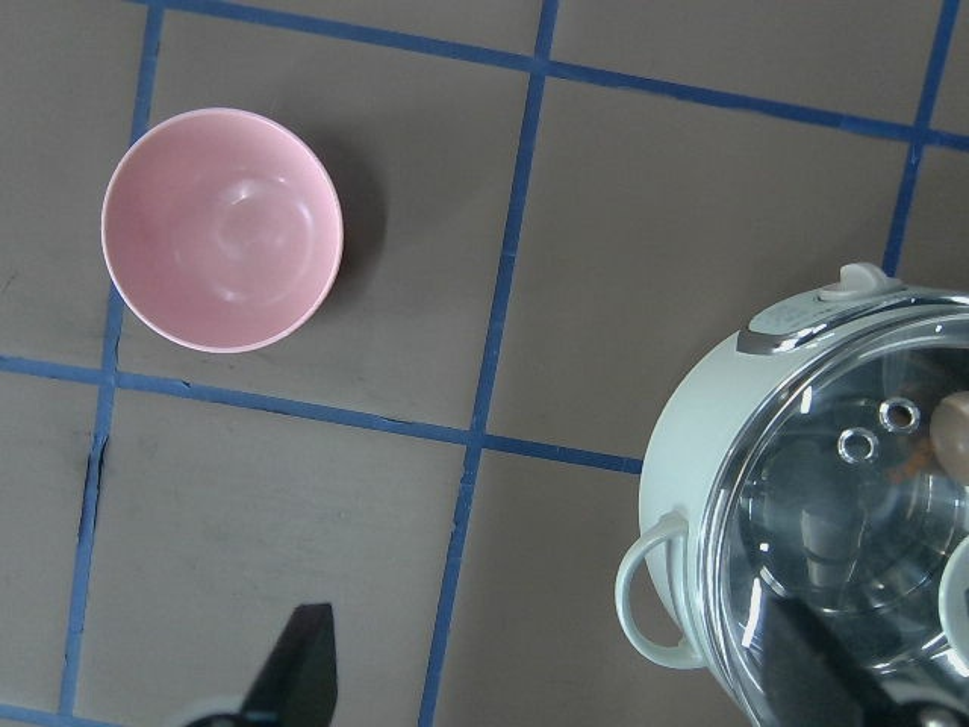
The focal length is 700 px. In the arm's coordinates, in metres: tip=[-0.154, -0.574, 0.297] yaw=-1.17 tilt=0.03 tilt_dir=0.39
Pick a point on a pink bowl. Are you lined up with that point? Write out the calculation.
Pink bowl: pixel (223, 223)
Spot straight below the gripper: (508, 421)
Error right in the image ≈ -0.176 m
Error up in the image ≈ 0.128 m
Image right, in the arm's axes = (cos(yaw), sin(yaw)) = (cos(-1.17), sin(-1.17)) = (0.390, -0.921)
Image up, in the arm's axes = (-sin(yaw), cos(yaw)) = (0.921, 0.390)
Move = error right × image right + error up × image up = -0.176 × (0.390, -0.921) + 0.128 × (0.921, 0.390) = (0.049, 0.212) m
New position = tip + move = (-0.154, -0.574) + (0.049, 0.212) = (-0.105, -0.362) m
Length of the move = √(0.049² + 0.212²) = 0.218 m
Lined up (within 0.02 m)? 0.218 ≥ 0.02, so no
